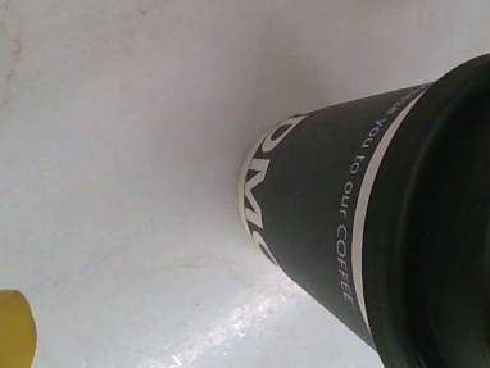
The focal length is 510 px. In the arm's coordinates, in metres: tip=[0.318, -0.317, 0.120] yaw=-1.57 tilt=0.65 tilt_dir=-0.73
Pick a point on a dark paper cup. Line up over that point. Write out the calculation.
Dark paper cup: at (317, 194)
Going straight down, the gripper lands at: (148, 230)
Offset right in the picture ≈ 0.026 m
Offset up in the picture ≈ 0.019 m
Picture right, in the arm's axes = (cos(yaw), sin(yaw)) = (cos(-1.57), sin(-1.57)) = (0.001, -1.000)
Picture up, in the arm's axes = (-sin(yaw), cos(yaw)) = (1.000, 0.001)
Move = offset right · picture right + offset up · picture up = 0.026 · (0.001, -1.000) + 0.019 · (1.000, 0.001) = (0.019, -0.026) m
Target = tip + move = (0.318, -0.317) + (0.019, -0.026) = (0.337, -0.343) m
Distance to move = √(0.019² + (-0.026)²) = 0.032 m
Lined up before the move (within 0.02 m)? 0.032 ≥ 0.02, so no
